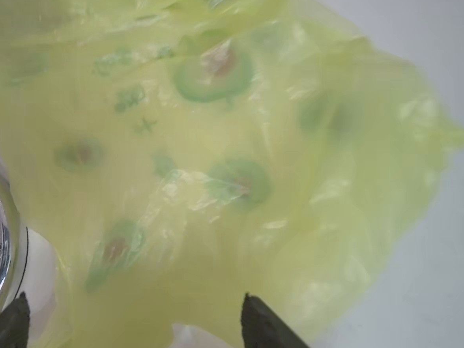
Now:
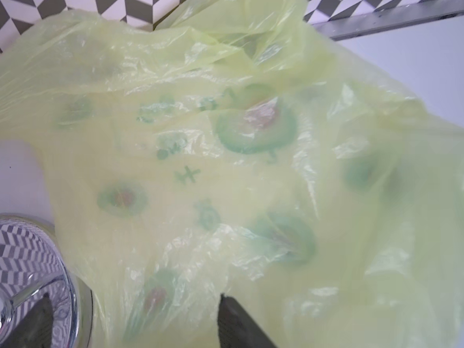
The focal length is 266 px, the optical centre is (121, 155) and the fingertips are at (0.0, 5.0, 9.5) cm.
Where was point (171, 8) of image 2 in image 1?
out of view
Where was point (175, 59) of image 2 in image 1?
[126, 4]
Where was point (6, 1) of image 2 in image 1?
out of view
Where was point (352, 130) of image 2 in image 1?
[303, 70]
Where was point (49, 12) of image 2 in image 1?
out of view
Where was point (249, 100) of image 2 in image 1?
[205, 46]
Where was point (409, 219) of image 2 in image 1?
[352, 150]
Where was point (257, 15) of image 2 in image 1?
out of view
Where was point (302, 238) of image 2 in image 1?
[256, 180]
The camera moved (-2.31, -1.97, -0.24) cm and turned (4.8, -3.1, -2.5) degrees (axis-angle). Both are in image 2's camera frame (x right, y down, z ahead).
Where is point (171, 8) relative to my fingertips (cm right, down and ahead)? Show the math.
In image 1: out of view, so can't triangulate
Depth by eye ≈ 25.8 cm
Right of the camera ≈ 4.8 cm
Down from the camera ≈ -13.5 cm
Offset = (right, down, depth) − fingertips = (4.8, -13.5, 25.8) − (0.0, 5.0, 9.5) = (4.8, -18.5, 16.3) cm
Would the fingertips close on that exact spot? no
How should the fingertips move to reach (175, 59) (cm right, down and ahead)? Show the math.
In image 1: (126, 4)
Lens distortion: small, but non-square pixels can throw off triangulation
Depth by eye ≈ 23.6 cm
Right of the camera ≈ 4.8 cm
Down from the camera ≈ -8.0 cm
Offset = (right, down, depth) − fingertips = (4.8, -8.0, 23.6) − (0.0, 5.0, 9.5) = (4.8, -13.0, 14.1) cm
Would the fingertips close on that exact spot? no
